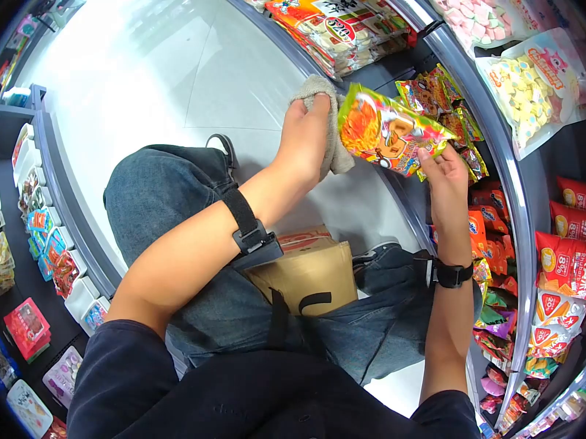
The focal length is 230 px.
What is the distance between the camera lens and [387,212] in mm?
840

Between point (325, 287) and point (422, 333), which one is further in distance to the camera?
point (325, 287)

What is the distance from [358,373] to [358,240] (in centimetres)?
52.1

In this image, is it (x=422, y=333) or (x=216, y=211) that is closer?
(x=216, y=211)

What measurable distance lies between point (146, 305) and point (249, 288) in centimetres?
20.2

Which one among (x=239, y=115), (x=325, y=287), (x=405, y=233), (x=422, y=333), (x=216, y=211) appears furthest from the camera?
(x=405, y=233)

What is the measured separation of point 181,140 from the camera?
2.348ft

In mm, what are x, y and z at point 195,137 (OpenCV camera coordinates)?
(-347, -292, 710)

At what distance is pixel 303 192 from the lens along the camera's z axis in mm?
259

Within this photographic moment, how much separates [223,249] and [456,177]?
308mm

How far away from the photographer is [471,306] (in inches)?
10.04

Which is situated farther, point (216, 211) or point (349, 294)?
point (349, 294)

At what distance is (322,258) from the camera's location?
0.51 meters

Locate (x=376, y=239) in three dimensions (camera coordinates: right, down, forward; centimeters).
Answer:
(32.6, 7.8, 83.9)

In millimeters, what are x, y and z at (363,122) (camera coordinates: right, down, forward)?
(86, -119, 247)

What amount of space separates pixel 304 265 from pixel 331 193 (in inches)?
14.17

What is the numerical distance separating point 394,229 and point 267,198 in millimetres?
757

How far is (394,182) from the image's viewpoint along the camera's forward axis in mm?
648

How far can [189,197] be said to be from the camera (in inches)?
11.13

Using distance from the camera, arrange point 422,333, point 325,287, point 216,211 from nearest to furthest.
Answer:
point 216,211 < point 422,333 < point 325,287

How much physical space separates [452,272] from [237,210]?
0.31m

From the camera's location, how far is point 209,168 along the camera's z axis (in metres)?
0.47

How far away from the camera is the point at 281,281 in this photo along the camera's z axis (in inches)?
20.19
